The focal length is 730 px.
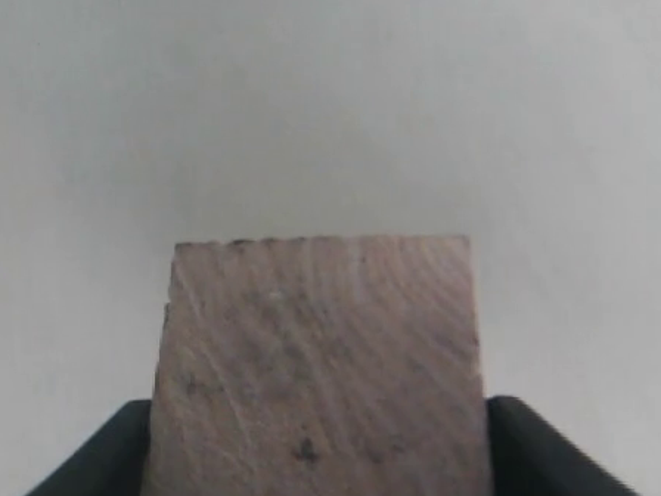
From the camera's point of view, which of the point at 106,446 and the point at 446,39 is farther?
the point at 446,39

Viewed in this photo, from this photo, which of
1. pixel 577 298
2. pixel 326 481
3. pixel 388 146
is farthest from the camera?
pixel 388 146

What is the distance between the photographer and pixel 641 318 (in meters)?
0.171

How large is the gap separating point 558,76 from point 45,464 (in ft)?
0.548

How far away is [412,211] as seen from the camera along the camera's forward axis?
0.191m

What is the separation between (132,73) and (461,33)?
0.328 feet

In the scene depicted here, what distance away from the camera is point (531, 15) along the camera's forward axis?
214 mm

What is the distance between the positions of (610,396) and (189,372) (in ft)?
0.332

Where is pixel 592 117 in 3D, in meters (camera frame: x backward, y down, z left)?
(-0.196, -0.035, -0.070)

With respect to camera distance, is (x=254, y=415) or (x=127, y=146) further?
(x=127, y=146)

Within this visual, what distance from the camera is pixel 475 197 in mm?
190

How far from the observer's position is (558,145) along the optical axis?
194 mm

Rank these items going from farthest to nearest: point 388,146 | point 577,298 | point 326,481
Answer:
1. point 388,146
2. point 577,298
3. point 326,481

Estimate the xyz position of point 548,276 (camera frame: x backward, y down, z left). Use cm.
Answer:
(-17.8, 0.7, -5.3)

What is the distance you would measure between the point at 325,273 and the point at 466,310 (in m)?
0.022

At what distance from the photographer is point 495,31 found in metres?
0.213

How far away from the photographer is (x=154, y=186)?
0.669 feet

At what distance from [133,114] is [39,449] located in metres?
0.098

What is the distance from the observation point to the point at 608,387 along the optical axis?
0.542 feet

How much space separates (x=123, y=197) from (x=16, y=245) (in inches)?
1.25

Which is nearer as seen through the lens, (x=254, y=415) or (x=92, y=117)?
(x=254, y=415)

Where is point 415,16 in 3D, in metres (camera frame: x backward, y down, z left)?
(-0.220, -0.069, -0.025)

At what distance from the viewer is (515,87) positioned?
0.669 feet
